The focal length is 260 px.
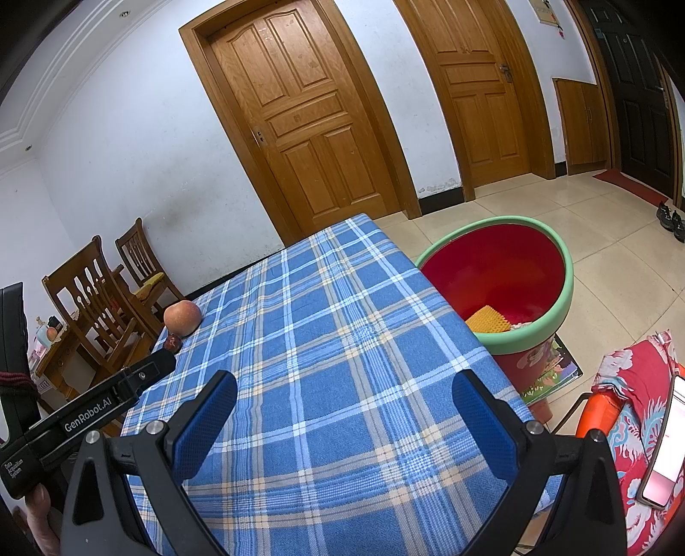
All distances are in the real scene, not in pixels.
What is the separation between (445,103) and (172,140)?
183.0cm

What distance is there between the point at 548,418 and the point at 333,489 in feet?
2.25

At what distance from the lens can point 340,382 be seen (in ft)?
0.80

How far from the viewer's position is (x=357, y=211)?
193.1cm

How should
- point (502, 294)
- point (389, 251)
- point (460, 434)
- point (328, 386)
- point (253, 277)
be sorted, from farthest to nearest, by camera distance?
point (253, 277), point (502, 294), point (389, 251), point (328, 386), point (460, 434)

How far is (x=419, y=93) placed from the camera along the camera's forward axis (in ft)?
4.03

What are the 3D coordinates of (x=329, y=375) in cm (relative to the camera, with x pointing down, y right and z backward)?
(7.8, -1.4, -25.3)

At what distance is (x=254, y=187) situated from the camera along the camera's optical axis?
1.56 meters

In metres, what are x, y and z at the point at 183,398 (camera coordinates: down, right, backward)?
(0.146, -0.228, -0.306)

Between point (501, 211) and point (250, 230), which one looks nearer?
point (501, 211)

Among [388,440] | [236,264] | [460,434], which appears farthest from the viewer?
[236,264]

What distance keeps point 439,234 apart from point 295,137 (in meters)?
1.18

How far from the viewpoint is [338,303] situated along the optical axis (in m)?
0.34

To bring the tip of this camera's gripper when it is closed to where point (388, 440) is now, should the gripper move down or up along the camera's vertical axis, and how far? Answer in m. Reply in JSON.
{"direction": "down", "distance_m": 0.074}

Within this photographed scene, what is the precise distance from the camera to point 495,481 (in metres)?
0.12

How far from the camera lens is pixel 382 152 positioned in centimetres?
165.0

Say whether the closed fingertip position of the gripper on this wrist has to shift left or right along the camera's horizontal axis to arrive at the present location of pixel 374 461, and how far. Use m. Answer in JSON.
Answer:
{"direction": "right", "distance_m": 0.023}

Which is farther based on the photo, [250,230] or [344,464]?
[250,230]

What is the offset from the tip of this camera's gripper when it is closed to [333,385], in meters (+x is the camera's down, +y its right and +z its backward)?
(0.048, -0.011, -0.113)

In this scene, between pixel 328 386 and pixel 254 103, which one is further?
pixel 254 103

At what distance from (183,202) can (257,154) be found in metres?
0.64

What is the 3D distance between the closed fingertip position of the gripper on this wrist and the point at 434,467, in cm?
10.6

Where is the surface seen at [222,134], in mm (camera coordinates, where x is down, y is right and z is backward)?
(-1042, -771, -1311)

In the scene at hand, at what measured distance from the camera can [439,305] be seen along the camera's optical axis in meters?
0.27

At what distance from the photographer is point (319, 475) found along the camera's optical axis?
17.3cm

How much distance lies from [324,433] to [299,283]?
10.40 inches

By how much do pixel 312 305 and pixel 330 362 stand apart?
111 mm
